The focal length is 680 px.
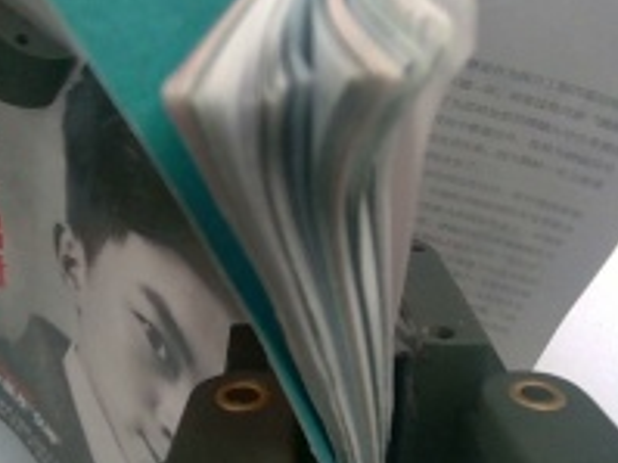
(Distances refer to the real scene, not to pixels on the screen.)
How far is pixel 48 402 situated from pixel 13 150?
10.8 centimetres

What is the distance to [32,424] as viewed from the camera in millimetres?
275

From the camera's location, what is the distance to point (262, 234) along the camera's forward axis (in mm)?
66

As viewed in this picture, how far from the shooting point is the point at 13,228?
0.214 meters

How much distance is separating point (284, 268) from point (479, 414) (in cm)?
2.7

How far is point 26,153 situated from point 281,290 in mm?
149

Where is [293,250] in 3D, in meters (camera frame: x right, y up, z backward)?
(-0.002, -0.002, -0.066)

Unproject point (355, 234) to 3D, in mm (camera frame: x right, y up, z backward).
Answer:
(5, 0, -68)

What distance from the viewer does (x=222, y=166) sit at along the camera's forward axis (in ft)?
0.209

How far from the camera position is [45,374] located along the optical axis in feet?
0.807

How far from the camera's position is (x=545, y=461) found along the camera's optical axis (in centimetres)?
6.2

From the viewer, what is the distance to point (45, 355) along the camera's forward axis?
0.240m

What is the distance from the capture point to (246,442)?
0.219 feet

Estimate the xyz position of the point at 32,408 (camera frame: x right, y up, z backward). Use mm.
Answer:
(-113, -72, -268)

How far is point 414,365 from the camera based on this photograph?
0.077 metres
